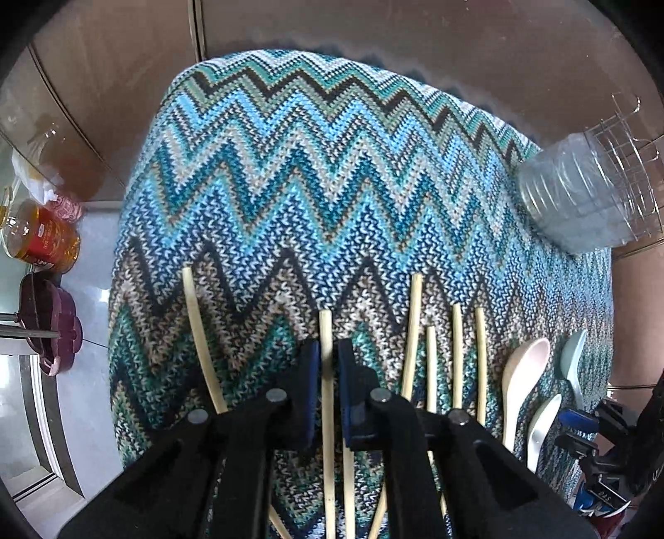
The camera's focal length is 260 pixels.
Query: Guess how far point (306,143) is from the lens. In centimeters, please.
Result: Roughly 14.1 cm
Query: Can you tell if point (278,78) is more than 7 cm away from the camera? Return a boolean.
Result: True
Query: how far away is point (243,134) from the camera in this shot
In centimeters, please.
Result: Roughly 13.2 cm
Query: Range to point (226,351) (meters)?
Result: Roughly 0.112 m
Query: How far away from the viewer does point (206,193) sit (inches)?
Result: Roughly 4.7 in
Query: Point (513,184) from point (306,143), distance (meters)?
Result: Roughly 0.191 m
